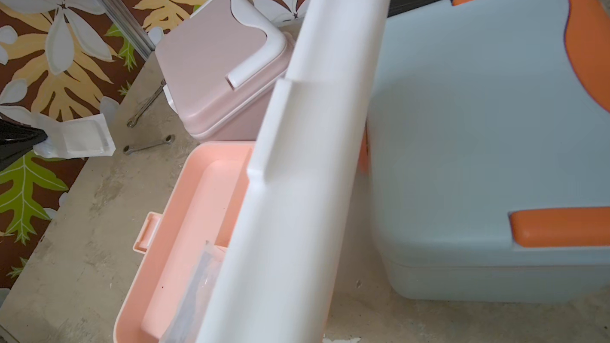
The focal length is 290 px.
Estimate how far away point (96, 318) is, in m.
0.475
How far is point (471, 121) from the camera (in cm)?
19.2
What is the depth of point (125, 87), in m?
0.838
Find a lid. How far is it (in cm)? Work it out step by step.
Pixel: (218, 56)
Edge pixels: (170, 98), (266, 18)
Apparent span = √((266 - 170)² + (98 - 18)²) = 125 px
Real span ≈ 14.9 cm
Distance from the camera = focal length × real span / apparent span = 290 × 14.9 / 125 = 34.6 cm
